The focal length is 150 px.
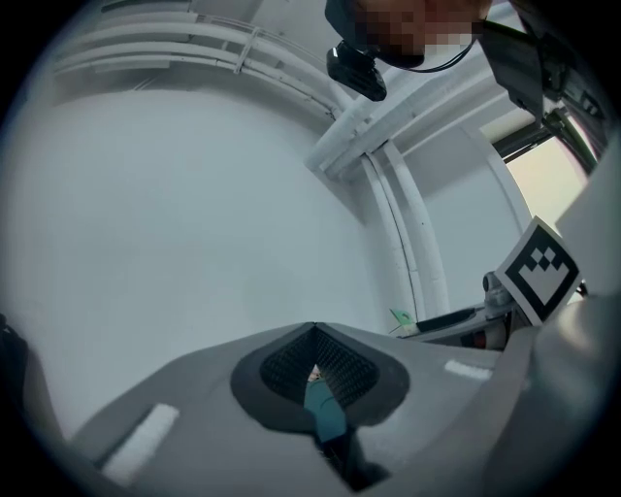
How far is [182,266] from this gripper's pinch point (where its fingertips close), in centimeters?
55.5

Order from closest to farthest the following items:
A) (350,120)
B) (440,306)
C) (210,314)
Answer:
(210,314), (440,306), (350,120)

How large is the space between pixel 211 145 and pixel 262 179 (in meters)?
0.356

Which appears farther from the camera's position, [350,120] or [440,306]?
[350,120]

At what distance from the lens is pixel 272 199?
728 millimetres

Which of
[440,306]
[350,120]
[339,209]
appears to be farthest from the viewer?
[339,209]

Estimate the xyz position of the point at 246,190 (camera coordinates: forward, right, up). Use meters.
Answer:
(0.656, -0.317, 0.285)

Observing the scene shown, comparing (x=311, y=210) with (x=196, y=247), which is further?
(x=311, y=210)

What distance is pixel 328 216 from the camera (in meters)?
0.943

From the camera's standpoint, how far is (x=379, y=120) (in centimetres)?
67.1

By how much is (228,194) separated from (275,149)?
20.59 inches

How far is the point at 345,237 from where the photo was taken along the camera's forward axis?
3.214 feet

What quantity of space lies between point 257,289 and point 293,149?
100.0 cm

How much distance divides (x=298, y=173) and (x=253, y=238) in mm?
576

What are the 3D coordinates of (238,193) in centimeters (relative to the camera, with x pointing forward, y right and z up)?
(62.4, -34.6, 26.1)

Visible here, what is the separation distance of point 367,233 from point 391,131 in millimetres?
755

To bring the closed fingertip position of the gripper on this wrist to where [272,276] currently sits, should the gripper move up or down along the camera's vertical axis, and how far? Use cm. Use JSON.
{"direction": "down", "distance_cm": 6.3}

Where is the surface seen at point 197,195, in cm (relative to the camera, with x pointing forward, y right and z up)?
(50.8, -48.4, 22.6)

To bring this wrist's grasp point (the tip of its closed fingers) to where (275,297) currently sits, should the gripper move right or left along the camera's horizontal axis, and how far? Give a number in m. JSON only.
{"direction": "left", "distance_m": 0.161}

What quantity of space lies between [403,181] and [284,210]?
2.295 ft

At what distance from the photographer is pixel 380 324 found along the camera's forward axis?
3.057 ft

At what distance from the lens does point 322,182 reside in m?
1.038

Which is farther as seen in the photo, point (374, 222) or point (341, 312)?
point (374, 222)

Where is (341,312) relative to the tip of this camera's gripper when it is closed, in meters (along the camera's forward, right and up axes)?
(0.651, 0.153, -0.295)

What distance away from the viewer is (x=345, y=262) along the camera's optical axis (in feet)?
2.959

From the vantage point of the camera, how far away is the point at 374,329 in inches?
34.54

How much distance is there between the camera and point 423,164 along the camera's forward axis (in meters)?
0.766
